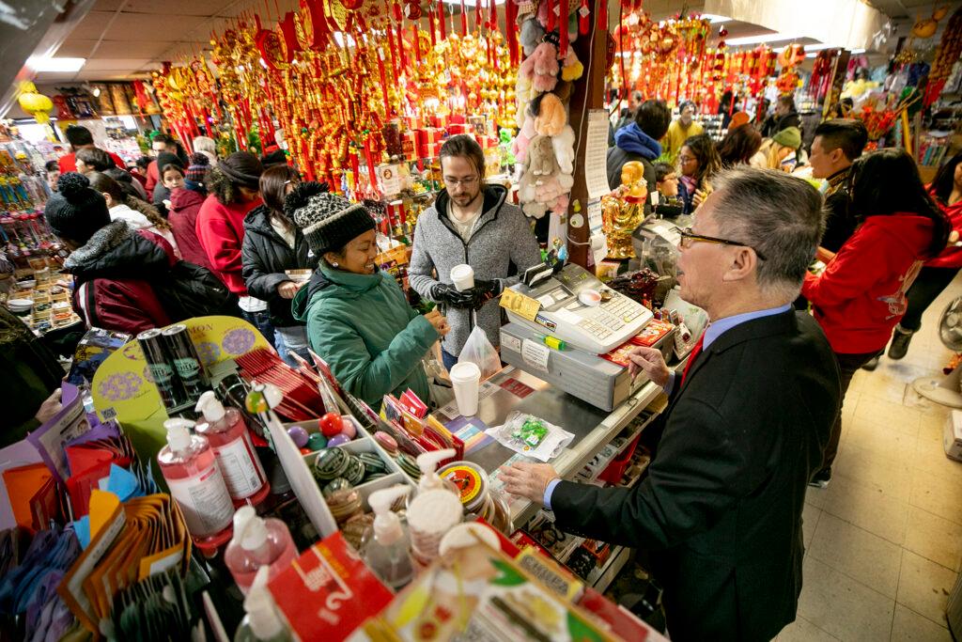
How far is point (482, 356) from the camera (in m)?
1.854
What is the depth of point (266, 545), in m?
0.634
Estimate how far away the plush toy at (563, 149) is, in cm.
217.6
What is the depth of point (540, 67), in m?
2.035
